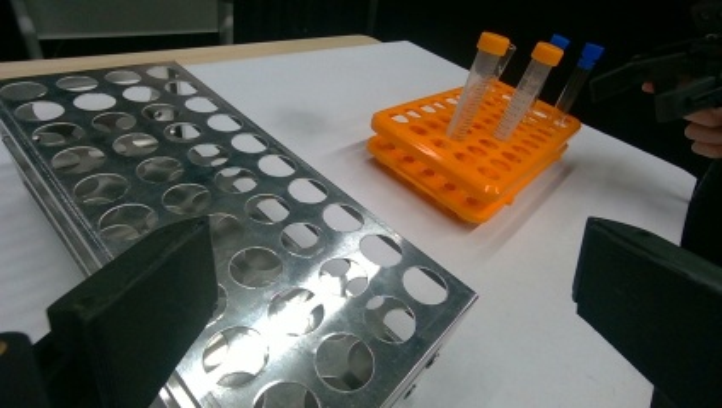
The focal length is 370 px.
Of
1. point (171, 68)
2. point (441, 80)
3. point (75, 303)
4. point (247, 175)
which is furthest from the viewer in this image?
point (441, 80)

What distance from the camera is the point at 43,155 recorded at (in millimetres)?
158

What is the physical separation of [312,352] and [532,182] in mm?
337

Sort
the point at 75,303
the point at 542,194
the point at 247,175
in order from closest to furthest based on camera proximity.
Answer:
the point at 75,303
the point at 247,175
the point at 542,194

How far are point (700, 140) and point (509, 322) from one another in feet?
1.014

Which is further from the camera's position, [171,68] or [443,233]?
[443,233]

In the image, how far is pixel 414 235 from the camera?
0.925 feet

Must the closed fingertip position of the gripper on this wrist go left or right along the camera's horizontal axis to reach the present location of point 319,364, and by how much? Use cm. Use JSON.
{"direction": "left", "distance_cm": 2.3}

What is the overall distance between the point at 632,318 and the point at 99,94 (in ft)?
0.851

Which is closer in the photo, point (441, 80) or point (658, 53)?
point (658, 53)

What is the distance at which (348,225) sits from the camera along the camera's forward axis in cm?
17.8

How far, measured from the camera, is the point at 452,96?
38.8 cm

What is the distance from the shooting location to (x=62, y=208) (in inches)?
5.52

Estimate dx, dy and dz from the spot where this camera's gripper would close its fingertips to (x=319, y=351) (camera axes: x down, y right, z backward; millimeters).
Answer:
(39, -23, -4)

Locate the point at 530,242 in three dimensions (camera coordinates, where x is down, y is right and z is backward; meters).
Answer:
(0.031, 0.140, -0.306)

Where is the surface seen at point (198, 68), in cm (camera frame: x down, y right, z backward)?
(-15.5, -18.6, -42.0)

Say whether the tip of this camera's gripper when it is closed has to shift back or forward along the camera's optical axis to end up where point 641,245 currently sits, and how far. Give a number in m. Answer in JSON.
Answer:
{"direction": "back", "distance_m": 0.043}

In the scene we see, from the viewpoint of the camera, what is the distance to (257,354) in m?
0.111

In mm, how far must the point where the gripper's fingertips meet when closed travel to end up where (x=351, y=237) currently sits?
47

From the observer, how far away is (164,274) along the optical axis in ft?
0.220

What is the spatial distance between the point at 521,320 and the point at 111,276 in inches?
9.44

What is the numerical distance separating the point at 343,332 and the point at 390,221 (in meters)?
0.170

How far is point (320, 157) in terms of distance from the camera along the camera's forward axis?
1.097 feet

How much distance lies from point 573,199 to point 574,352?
192 mm

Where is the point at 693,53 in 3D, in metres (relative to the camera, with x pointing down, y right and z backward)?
(-0.139, 0.307, -0.339)

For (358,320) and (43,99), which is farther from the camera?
(43,99)

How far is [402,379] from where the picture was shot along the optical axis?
11.5cm
